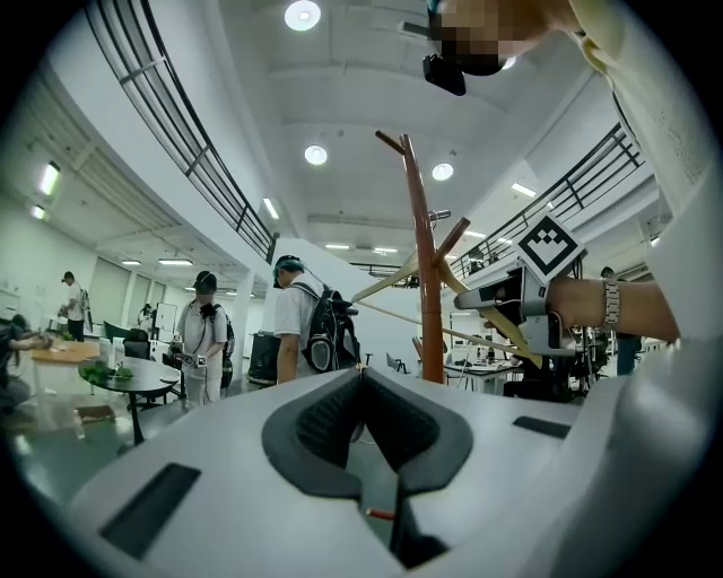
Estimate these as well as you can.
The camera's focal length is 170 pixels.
Next, the distance between point (229, 252) and point (428, 356). Answer in m. Answer: 3.78
Figure out whether point (312, 155) or point (226, 231) is nearer the camera. Answer: point (226, 231)
Find the distance between point (367, 344) and the stand located at (425, 271). Answer in m. Answer: 4.40
